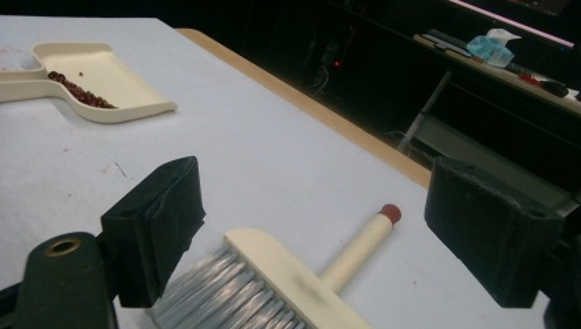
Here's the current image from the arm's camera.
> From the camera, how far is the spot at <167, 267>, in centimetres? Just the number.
7.7
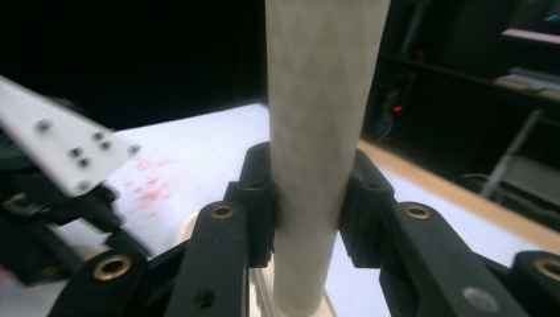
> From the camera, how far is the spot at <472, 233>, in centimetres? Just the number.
36.0
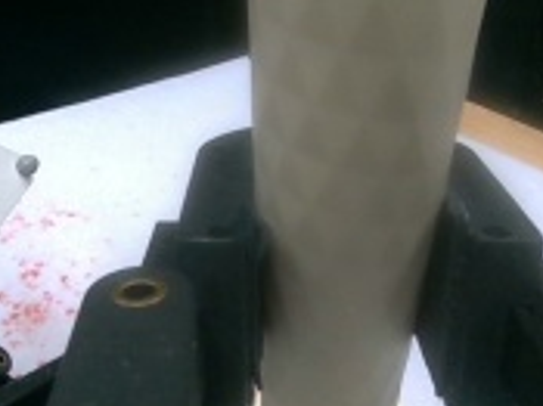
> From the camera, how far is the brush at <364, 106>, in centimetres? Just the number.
7.0
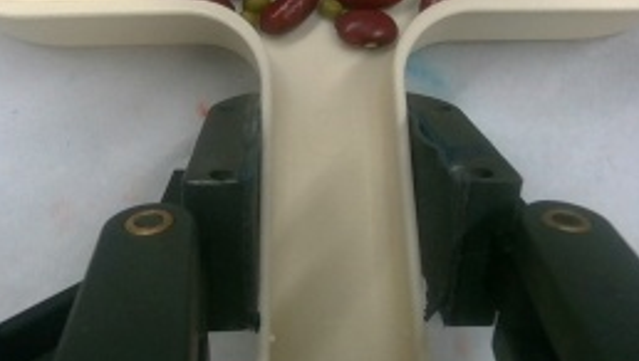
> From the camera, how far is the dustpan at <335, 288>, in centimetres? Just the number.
9.5
